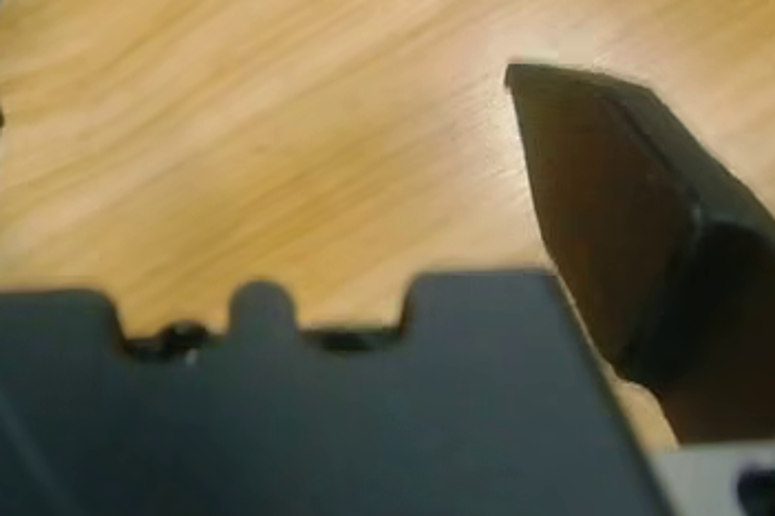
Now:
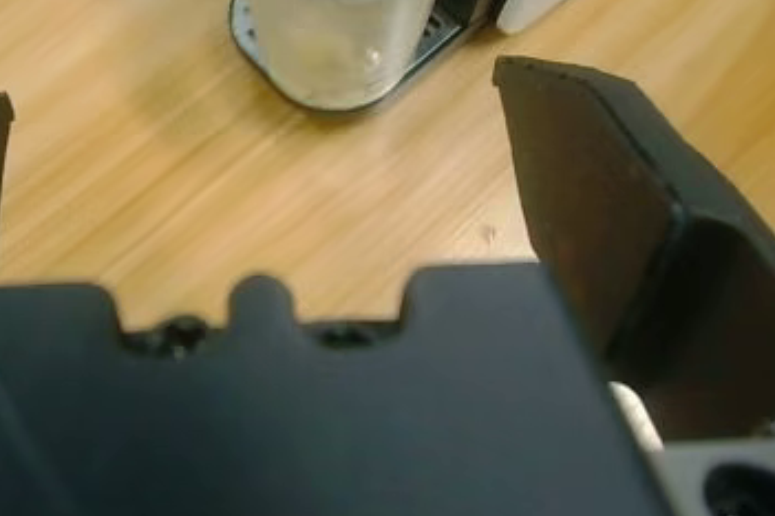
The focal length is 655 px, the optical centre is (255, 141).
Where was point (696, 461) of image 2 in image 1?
on the gripper
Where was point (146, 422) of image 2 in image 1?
on the gripper
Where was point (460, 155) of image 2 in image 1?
out of view
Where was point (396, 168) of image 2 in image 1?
out of view
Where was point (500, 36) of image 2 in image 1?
out of view
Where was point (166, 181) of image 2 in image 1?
out of view
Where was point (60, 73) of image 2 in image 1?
out of view
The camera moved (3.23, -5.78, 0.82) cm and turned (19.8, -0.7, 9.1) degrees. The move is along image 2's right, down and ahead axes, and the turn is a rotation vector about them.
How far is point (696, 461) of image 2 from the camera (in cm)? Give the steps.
Same point in image 1: it moves with the camera, so can't triangulate
Depth: about 4.8 cm
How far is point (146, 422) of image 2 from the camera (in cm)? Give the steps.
Same point in image 1: it moves with the camera, so can't triangulate
Depth: about 4.7 cm
